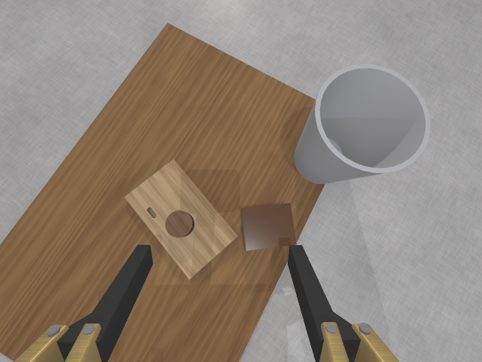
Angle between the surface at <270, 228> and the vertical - 90°
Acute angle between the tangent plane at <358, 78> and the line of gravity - 7°
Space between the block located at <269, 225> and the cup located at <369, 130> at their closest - 30 mm
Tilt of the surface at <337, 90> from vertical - 7°
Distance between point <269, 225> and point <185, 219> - 68 mm
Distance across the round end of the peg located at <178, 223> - 21 mm
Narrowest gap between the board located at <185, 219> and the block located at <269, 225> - 4 mm
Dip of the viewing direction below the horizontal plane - 78°
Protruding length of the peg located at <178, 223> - 13 mm
